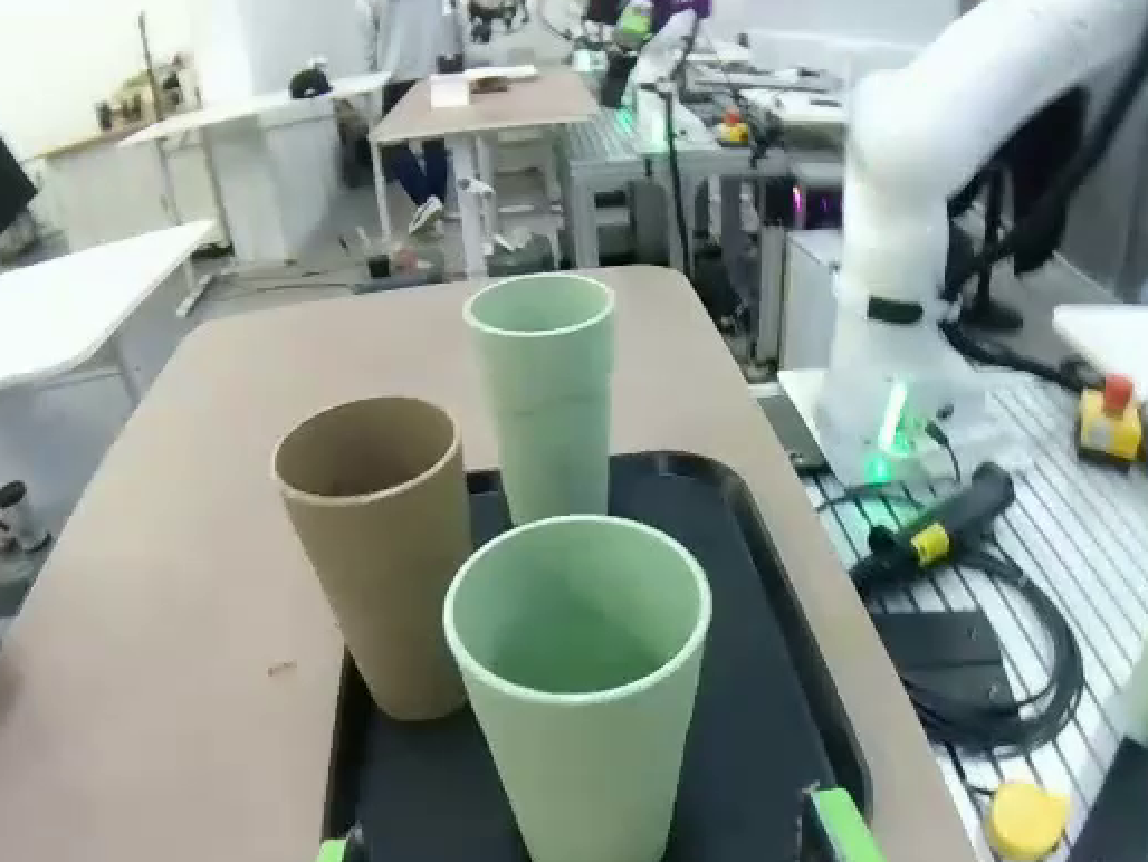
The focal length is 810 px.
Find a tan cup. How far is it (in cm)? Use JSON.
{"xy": [349, 465], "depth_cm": 38.1}
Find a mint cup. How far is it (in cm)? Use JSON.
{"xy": [577, 615], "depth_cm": 32.0}
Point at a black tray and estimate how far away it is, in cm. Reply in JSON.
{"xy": [771, 738], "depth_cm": 40.4}
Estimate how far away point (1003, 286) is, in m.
2.759
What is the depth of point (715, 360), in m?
0.722
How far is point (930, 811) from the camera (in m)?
0.360
